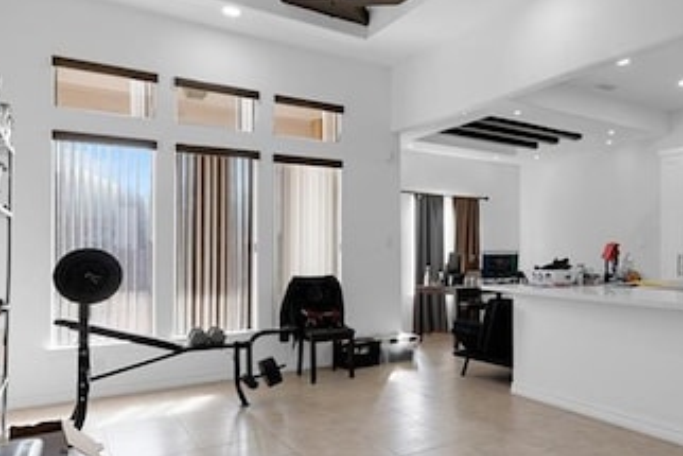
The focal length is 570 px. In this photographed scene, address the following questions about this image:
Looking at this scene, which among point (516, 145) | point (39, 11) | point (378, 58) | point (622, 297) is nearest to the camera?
point (622, 297)

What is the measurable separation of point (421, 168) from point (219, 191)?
3.87 metres

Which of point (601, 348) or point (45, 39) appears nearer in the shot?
point (601, 348)

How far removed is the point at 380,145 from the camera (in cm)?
654

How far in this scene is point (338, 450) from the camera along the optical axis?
3.54 meters

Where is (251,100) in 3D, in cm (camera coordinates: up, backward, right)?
(126, -602, -80)

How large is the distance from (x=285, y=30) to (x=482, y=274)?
4.62 metres

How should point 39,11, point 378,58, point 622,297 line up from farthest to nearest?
point 378,58 → point 39,11 → point 622,297

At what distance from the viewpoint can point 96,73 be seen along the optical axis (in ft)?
18.1

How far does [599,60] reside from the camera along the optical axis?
3.68 metres

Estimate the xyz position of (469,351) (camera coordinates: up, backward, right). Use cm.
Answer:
(-121, -539, 129)

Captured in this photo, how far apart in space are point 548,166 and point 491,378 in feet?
15.5

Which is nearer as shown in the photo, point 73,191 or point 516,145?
point 73,191

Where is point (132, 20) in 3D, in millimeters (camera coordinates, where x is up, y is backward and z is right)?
(1817, -5571, -1719)

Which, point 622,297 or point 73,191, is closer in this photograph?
point 622,297

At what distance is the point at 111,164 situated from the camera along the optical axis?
18.3 ft

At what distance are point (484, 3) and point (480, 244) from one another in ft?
17.9

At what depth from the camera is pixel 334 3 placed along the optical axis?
5.15 metres

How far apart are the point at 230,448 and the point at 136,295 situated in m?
2.27

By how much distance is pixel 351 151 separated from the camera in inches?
252

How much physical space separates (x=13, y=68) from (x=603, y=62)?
453 centimetres

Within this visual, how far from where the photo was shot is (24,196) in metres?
5.19

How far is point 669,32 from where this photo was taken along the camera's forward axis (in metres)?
3.16
